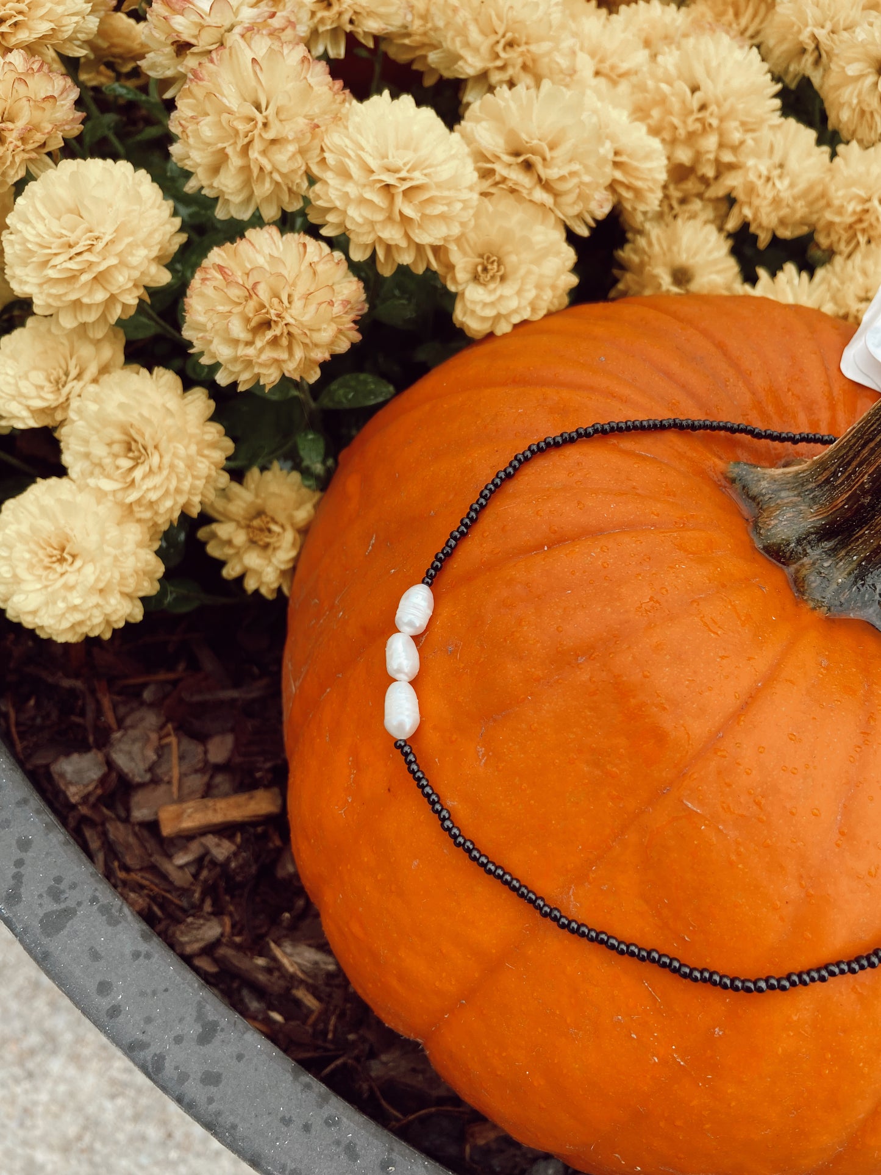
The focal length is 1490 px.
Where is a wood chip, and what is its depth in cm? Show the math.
Location: (219, 812)
Opposite edges: (159, 824), (281, 799)
Size in pixels = √((281 − 159)² + (824 − 799)²) = 125 px
Actual size ≈ 3.2 cm
Distance from the camera = focal length × actual size ÷ size in pixels = 1490 × 3.2 ÷ 125 = 38.1 cm
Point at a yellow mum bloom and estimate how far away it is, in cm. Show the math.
Location: (254, 124)
Opposite edges: (221, 217), (285, 41)
Size in pixels = √((285 − 221)² + (217 − 41)²) = 187 px
Actual size ≈ 4.0 cm
Distance from the camera = focal length × actual size ÷ size in pixels = 1490 × 4.0 ÷ 187 = 31.9 cm
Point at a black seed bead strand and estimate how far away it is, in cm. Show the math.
Location: (503, 872)
Opposite edges: (569, 435), (658, 966)
Size in pixels = √((658 − 569)² + (966 − 435)²) = 538 px
Actual size ≈ 10.6 cm
Distance from the camera = focal length × actual size ÷ size in pixels = 1490 × 10.6 ÷ 538 = 29.4 cm
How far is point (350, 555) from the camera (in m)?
0.334
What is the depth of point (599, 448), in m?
0.313
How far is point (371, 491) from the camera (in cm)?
33.7
